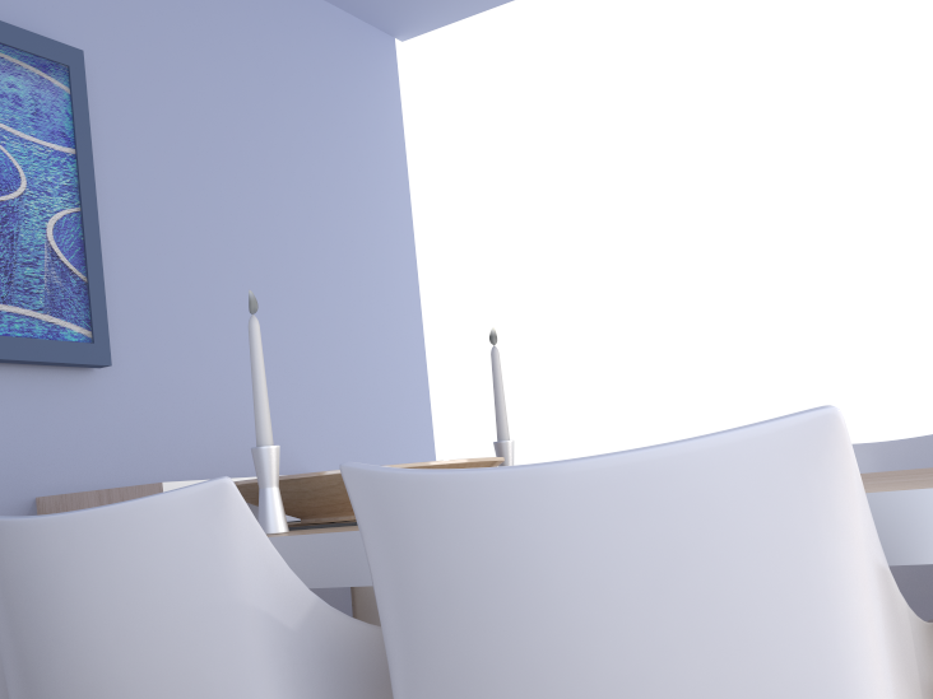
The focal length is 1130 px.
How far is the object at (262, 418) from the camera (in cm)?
159.6
